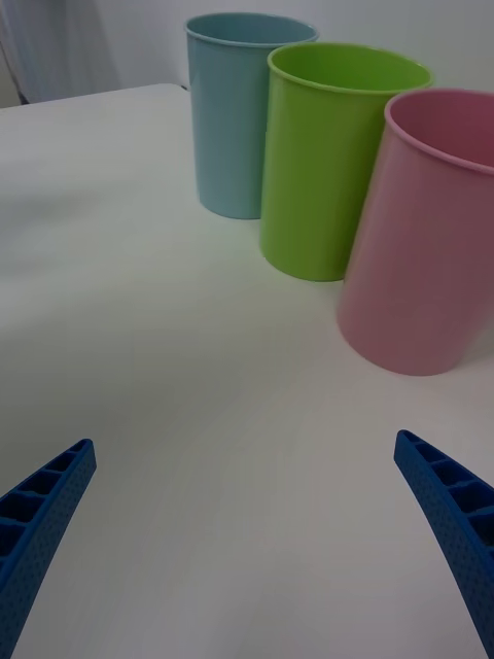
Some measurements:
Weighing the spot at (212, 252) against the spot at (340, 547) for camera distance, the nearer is the spot at (340, 547).
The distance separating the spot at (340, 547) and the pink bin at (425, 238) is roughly twenty-five centimetres.
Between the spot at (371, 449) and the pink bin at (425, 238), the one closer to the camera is the pink bin at (425, 238).
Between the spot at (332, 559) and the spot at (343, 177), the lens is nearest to the spot at (332, 559).
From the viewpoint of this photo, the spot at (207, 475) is thirty-four centimetres away.
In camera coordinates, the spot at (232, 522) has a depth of thirty-two centimetres.
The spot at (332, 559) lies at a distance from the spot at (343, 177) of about thirty-five centimetres.
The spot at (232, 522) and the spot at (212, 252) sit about thirty-four centimetres from each other.
